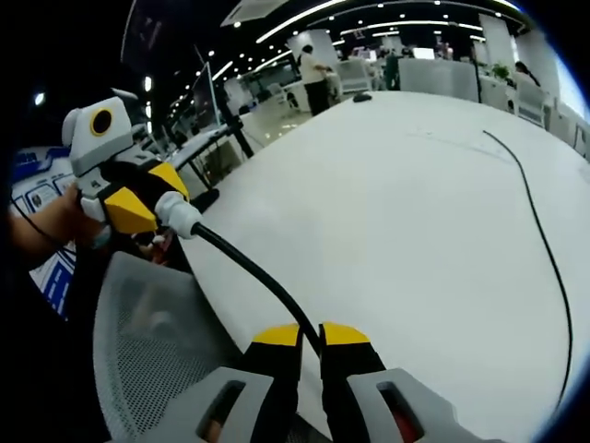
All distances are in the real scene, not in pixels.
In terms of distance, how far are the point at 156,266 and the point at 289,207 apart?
11.12 inches

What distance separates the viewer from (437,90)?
66.7 centimetres

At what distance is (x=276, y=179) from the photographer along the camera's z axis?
1.511 feet

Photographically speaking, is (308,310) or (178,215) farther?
(308,310)

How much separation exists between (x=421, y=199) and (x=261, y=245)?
0.895 ft

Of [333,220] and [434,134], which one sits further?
[434,134]

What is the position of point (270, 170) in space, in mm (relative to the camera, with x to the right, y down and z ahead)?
(-90, -161, 511)

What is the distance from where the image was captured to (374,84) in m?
2.29

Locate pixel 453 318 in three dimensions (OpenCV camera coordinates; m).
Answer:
(0.158, 0.094, 0.144)

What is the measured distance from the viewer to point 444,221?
8.83 inches

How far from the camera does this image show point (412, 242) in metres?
0.23

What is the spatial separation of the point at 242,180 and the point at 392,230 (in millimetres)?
434

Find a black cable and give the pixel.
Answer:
(259, 275)

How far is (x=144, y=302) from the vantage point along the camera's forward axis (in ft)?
0.64

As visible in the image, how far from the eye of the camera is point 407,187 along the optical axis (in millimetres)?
295

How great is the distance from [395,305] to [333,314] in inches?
2.78

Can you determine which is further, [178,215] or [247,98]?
[247,98]

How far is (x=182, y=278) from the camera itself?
0.31 metres

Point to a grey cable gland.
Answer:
[177,215]
